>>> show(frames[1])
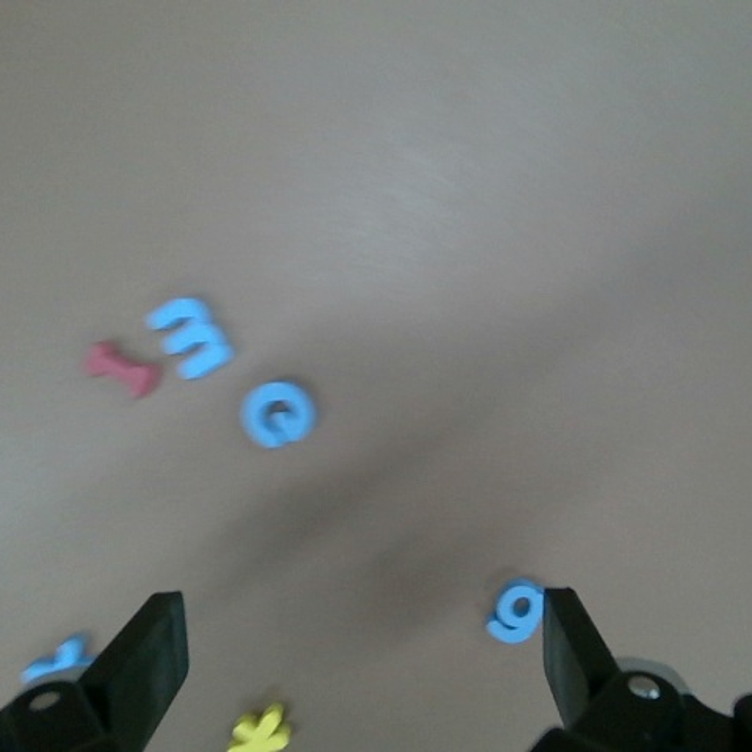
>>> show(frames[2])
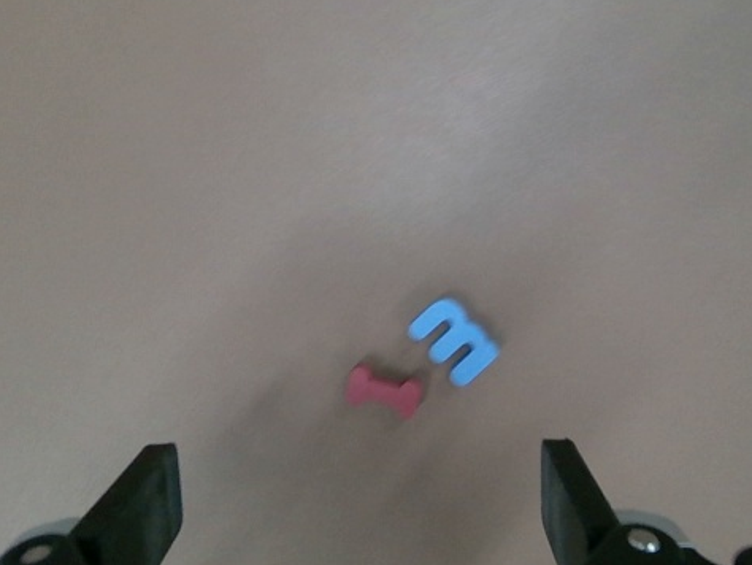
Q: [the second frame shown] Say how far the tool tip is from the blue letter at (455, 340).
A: 11.0 cm.
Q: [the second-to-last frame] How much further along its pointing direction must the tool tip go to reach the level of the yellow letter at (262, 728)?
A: 14.8 cm.
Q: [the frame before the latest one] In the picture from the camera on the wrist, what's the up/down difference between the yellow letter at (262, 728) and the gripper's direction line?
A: Down 14.9 cm.
